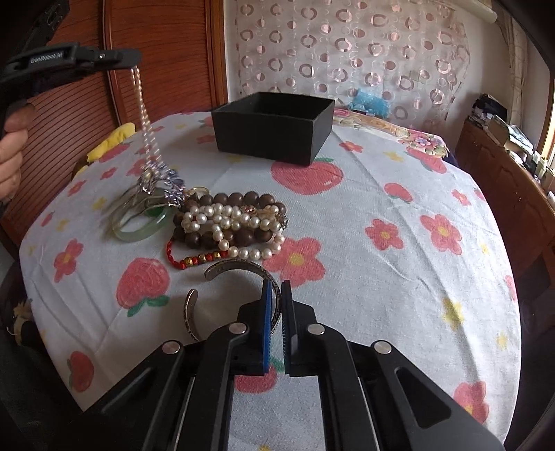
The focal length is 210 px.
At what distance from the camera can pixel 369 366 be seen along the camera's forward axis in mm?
62

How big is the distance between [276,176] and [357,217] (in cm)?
9.5

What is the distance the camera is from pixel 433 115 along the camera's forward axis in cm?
133.7

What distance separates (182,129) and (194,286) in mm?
333

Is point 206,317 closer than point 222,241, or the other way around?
point 206,317

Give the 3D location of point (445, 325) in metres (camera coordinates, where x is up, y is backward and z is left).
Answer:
(-0.066, -0.108, -0.122)

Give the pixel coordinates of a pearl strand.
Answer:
(144, 115)

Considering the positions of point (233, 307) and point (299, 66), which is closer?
point (233, 307)

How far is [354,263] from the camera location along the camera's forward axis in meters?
0.147

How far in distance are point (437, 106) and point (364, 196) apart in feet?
6.775

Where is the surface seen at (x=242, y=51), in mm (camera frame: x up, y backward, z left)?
(1875, -1580, 351)

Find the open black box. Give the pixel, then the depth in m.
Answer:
(274, 128), 0.210 m

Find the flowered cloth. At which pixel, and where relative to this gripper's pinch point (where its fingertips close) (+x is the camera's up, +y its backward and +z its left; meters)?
(399, 243), offset (0.029, -0.030, -0.102)

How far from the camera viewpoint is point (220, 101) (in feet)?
4.046

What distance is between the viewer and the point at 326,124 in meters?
0.253

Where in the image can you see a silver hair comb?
(163, 182)

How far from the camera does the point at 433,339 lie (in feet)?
0.338

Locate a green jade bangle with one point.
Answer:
[146,227]

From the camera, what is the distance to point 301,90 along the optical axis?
1755 millimetres

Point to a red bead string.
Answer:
[189,260]

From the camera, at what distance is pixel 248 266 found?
0.138 metres

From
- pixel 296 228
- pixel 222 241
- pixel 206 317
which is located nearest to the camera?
pixel 206 317

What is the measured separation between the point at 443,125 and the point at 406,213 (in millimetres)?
2110
